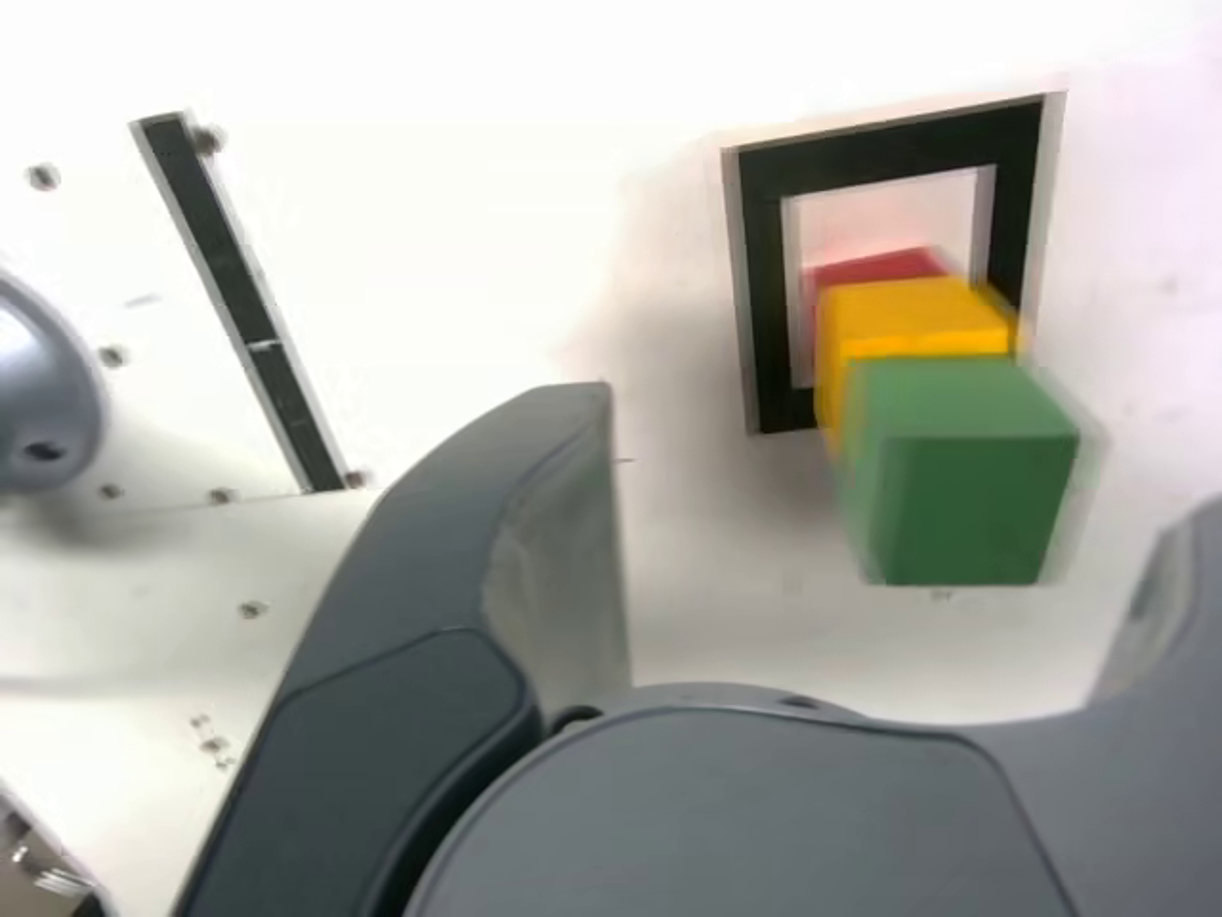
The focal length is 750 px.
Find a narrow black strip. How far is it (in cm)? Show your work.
Pixel: (188, 190)
Edge pixels: (155, 117), (333, 489)
Span in the image = √((333 - 155)² + (489 - 117)²) = 412 px
True span ≈ 15.0 cm
Depth = focal length · true span / span in the image = 750 · 15.0 / 412 = 27.3 cm
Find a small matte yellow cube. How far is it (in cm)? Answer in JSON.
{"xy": [930, 316], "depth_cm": 19.2}
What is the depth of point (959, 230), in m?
0.246
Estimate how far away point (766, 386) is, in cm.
28.0
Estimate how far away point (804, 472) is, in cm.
29.8
